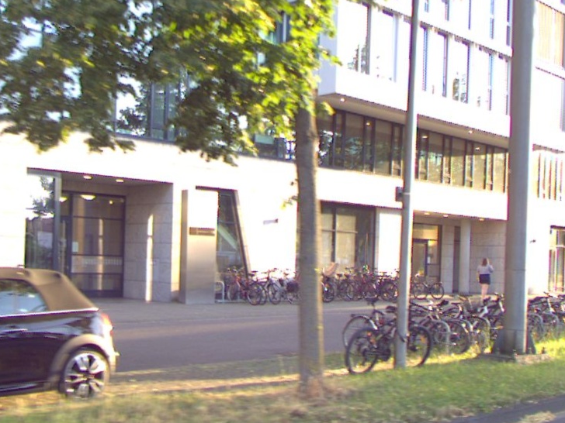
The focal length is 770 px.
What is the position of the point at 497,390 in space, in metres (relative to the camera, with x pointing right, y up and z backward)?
(2.35, -1.95, -8.99)

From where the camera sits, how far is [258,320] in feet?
62.0

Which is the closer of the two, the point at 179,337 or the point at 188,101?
the point at 188,101

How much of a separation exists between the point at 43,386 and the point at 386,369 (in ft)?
15.1

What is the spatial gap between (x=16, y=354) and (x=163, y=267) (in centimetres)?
1660

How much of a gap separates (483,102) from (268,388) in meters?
27.1

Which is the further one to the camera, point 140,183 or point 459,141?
point 459,141

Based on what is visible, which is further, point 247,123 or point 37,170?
point 37,170

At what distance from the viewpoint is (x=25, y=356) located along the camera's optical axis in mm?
7503

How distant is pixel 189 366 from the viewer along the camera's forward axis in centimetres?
1110

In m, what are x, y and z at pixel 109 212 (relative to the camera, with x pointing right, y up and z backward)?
(-6.00, -0.01, -26.26)

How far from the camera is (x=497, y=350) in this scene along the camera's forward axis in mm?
12318

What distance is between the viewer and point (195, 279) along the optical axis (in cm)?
2346

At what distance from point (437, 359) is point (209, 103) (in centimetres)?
528

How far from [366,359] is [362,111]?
66.2ft

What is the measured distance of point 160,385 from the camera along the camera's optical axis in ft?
30.7

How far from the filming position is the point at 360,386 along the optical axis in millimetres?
8590

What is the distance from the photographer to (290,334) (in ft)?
54.0

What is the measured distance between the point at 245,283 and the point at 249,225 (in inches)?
88.0

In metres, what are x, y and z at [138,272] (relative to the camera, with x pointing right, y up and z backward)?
(-4.75, -1.91, -24.88)

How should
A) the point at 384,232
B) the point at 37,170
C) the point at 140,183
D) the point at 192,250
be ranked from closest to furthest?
the point at 37,170
the point at 192,250
the point at 140,183
the point at 384,232

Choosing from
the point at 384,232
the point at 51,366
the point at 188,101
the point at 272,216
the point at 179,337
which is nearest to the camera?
the point at 51,366

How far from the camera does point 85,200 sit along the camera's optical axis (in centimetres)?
2722
